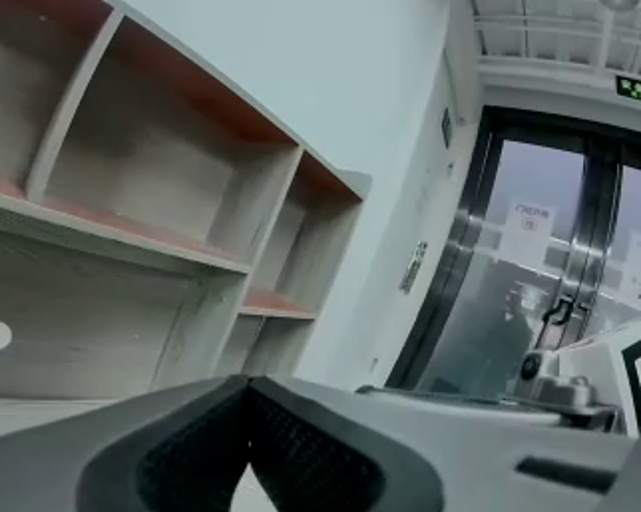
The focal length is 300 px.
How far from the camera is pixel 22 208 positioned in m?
0.180

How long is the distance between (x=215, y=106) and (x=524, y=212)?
7.494 feet

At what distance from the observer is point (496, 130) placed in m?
2.147

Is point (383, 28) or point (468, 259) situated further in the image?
point (468, 259)

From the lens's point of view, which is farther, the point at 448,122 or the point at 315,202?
the point at 448,122

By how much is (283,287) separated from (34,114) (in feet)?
1.959

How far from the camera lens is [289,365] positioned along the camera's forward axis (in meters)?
0.669

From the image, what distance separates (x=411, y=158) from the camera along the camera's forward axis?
113.3cm

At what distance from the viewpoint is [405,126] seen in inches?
40.41

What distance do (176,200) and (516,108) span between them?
255.4cm

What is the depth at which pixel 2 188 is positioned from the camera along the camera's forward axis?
0.182 meters

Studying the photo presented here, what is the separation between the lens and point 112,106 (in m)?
0.310

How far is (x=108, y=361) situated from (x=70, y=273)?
0.602 feet

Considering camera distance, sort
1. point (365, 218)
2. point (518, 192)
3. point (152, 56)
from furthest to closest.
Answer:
1. point (518, 192)
2. point (365, 218)
3. point (152, 56)

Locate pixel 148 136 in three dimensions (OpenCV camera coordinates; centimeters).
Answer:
(-24.5, -17.5, 36.6)

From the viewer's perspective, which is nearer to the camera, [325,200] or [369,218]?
[325,200]

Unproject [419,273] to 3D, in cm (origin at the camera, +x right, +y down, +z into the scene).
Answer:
(63.5, 11.7, 196.1)

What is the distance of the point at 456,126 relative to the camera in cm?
187.4

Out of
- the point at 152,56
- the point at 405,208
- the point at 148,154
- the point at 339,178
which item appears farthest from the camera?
the point at 405,208

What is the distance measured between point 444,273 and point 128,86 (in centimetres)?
218.3

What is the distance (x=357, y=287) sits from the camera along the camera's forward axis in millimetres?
1094

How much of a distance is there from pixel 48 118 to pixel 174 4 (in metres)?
0.246

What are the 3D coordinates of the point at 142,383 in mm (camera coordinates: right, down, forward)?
(-332, 257, 493)
